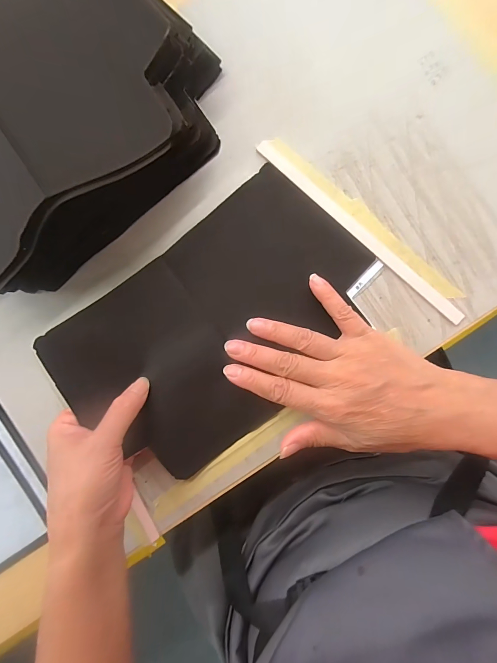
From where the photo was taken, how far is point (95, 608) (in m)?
0.227

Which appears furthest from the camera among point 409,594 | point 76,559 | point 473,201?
point 473,201

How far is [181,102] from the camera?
266 millimetres

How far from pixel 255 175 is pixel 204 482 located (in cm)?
27.6

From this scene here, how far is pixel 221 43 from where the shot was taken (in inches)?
10.91

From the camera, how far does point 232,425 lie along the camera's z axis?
0.959 ft

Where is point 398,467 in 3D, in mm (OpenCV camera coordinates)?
(154, 140, 337)

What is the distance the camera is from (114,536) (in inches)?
9.51

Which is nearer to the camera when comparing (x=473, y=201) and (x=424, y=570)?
(x=424, y=570)

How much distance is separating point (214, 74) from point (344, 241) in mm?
181

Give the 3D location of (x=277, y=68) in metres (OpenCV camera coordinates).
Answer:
(0.024, -0.223, 0.278)

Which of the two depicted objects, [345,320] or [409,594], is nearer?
[409,594]

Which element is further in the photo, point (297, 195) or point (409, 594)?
point (297, 195)

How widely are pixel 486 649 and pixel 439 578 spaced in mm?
38

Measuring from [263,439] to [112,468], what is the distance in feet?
0.404

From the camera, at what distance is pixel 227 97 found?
283mm

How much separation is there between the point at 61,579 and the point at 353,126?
0.398 m

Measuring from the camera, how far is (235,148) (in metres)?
0.284

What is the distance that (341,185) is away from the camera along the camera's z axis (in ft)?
0.897

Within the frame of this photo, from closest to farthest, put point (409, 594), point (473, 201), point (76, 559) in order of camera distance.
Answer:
point (409, 594), point (76, 559), point (473, 201)

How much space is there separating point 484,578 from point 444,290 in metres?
0.191

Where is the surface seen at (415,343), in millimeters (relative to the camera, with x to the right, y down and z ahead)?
(138, 10, 270)

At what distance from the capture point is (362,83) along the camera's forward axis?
0.879 feet
